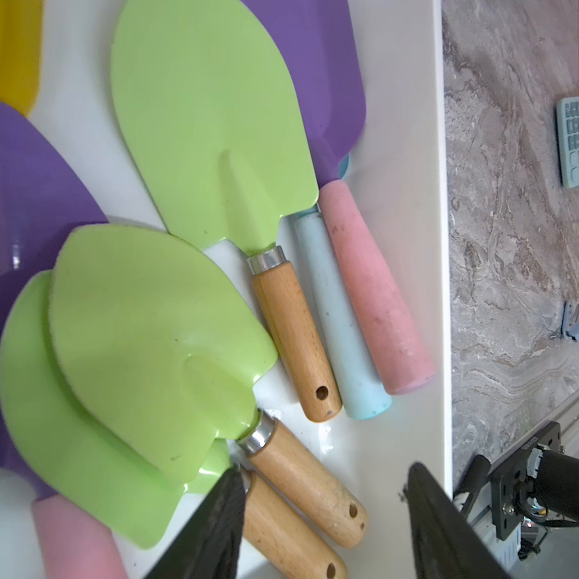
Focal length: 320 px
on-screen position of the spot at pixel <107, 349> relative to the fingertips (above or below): above
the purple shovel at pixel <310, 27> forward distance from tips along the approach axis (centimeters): 14.2
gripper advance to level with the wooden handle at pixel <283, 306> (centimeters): 7.4
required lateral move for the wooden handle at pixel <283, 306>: left
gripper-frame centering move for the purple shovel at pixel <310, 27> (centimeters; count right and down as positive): (-0.8, -12.8)
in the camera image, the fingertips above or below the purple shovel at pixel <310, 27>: below
